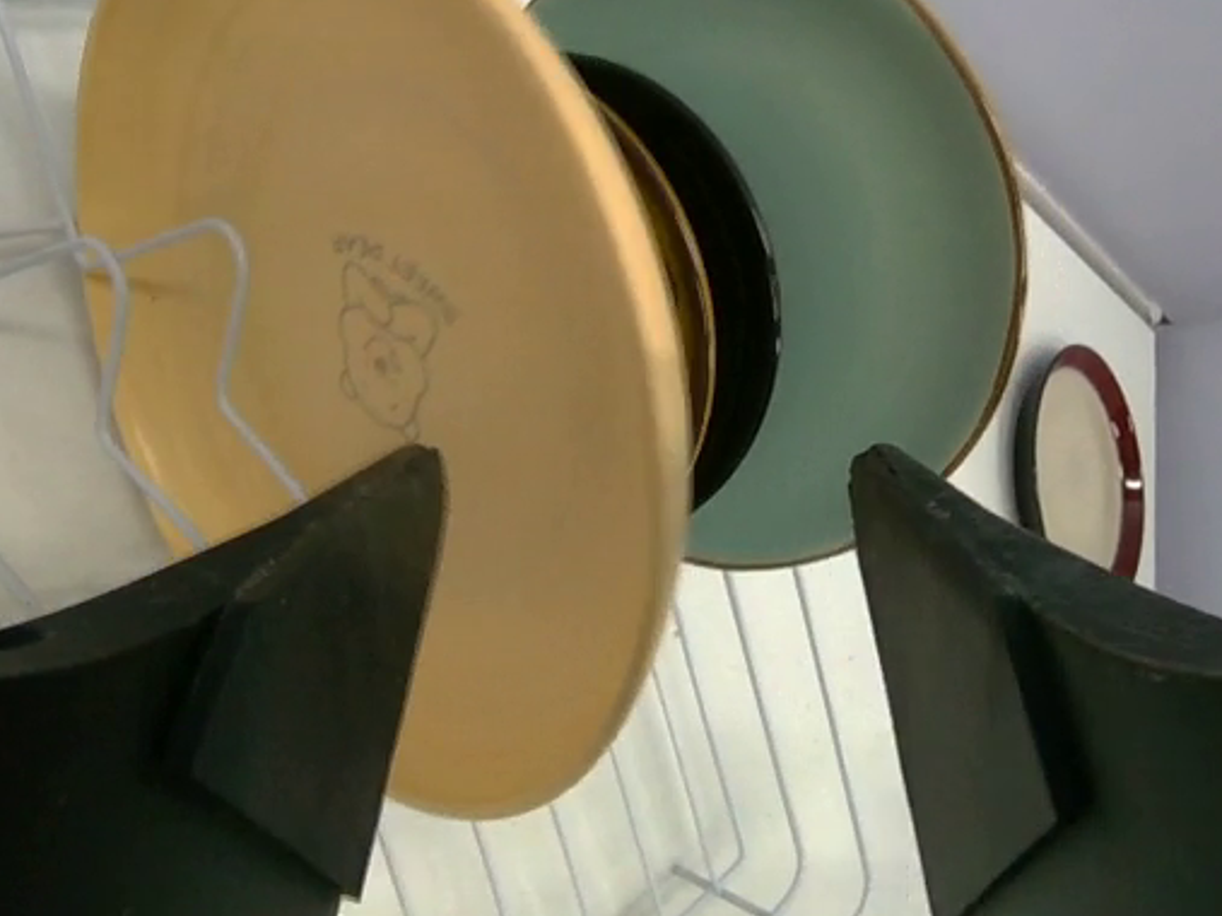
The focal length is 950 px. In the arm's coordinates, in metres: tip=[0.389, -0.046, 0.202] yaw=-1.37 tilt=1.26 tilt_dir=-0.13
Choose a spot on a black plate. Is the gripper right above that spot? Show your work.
Black plate: at (721, 283)
Spot straight below the gripper: (605, 466)
Offset right in the picture ≈ 0.078 m
Offset up in the picture ≈ 0.060 m
Picture right, in the arm's axes = (cos(yaw), sin(yaw)) = (cos(-1.37), sin(-1.37)) = (0.199, -0.980)
Picture up, in the arm's axes = (-sin(yaw), cos(yaw)) = (0.980, 0.199)
Move = offset right × picture right + offset up × picture up = 0.078 × (0.199, -0.980) + 0.060 × (0.980, 0.199) = (0.074, -0.064) m
New position = tip + move = (0.389, -0.046) + (0.074, -0.064) = (0.463, -0.110) m
Distance to move = √(0.074² + (-0.064)²) = 0.098 m
Lined up (within 0.02 m)? 0.098 ≥ 0.02, so no
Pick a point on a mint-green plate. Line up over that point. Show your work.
Mint-green plate: at (868, 249)
Spot straight below the gripper: (605, 466)
Offset right in the picture ≈ 0.107 m
Offset up in the picture ≈ 0.069 m
Picture right, in the arm's axes = (cos(yaw), sin(yaw)) = (cos(-1.37), sin(-1.37)) = (0.199, -0.980)
Picture up, in the arm's axes = (-sin(yaw), cos(yaw)) = (0.980, 0.199)
Move = offset right × picture right + offset up × picture up = 0.107 × (0.199, -0.980) + 0.069 × (0.980, 0.199) = (0.089, -0.091) m
New position = tip + move = (0.389, -0.046) + (0.089, -0.091) = (0.478, -0.137) m
Distance to move = √(0.089² + (-0.091)²) = 0.127 m
Lined up to begin with (within 0.02 m)? 0.127 ≥ 0.02, so no
